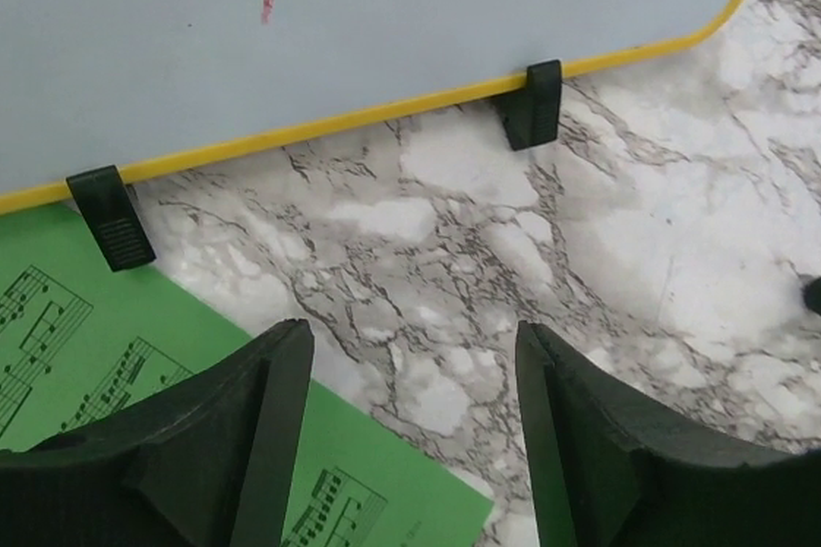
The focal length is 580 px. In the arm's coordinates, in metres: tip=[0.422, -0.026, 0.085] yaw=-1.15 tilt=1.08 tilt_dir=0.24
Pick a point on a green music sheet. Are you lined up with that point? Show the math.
Green music sheet: pixel (70, 341)
Spot straight below the gripper: (365, 346)
Gap right in the image ≈ -0.096 m
Gap up in the image ≈ 0.001 m
Image right, in the arm's axes = (cos(yaw), sin(yaw)) = (cos(-1.15), sin(-1.15)) = (0.408, -0.913)
Image up, in the arm's axes = (-sin(yaw), cos(yaw)) = (0.913, 0.408)
Move = gap right · image right + gap up · image up = -0.096 · (0.408, -0.913) + 0.001 · (0.913, 0.408) = (-0.038, 0.088) m
Goal = tip + move = (0.422, -0.026) + (-0.038, 0.088) = (0.384, 0.062) m
Distance to move = √((-0.038)² + 0.088²) = 0.096 m
Lined up (within 0.02 m)? 0.096 ≥ 0.02, so no
